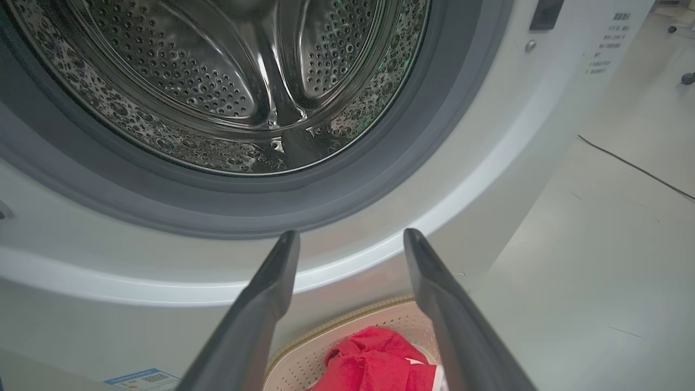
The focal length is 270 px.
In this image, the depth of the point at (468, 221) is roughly 0.295m.
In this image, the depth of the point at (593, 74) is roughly 0.187m.
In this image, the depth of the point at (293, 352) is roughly 0.330m.
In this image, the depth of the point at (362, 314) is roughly 0.346m.
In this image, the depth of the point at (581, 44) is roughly 0.172m.
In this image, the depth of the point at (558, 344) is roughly 0.583m.
